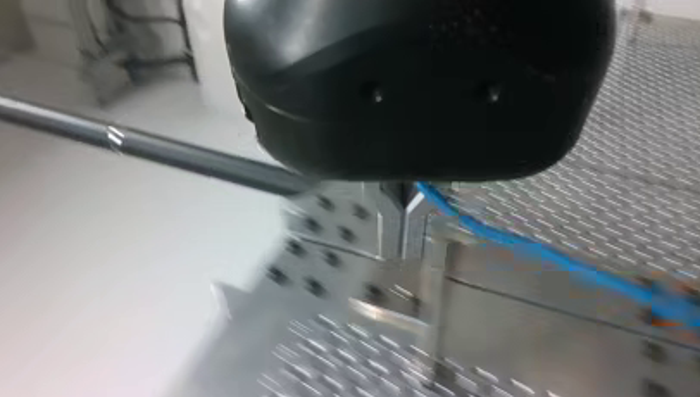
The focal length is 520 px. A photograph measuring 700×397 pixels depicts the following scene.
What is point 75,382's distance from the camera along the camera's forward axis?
1.096 m

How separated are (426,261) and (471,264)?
0.110 ft

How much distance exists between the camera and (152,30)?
2.070m

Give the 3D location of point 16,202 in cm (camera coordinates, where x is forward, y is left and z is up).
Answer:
(157.3, 98.5, -1.3)

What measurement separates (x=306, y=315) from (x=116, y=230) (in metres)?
1.284

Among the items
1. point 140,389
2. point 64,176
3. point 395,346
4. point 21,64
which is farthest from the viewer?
point 21,64

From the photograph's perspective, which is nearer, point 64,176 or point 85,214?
point 85,214

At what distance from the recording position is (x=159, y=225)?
1485 mm

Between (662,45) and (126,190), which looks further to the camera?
(126,190)

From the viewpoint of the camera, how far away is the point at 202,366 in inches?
12.33

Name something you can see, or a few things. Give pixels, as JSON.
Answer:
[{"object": "blue cable", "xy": [543, 258]}]

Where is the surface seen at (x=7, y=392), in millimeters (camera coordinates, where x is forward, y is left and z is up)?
(1074, 701, -398)

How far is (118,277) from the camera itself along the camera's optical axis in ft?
4.363

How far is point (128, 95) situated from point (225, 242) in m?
0.977

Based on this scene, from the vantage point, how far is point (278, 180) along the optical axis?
0.518m

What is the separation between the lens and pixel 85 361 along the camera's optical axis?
113.4 centimetres

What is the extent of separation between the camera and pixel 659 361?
31.3 cm

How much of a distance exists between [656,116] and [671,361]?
1.135ft
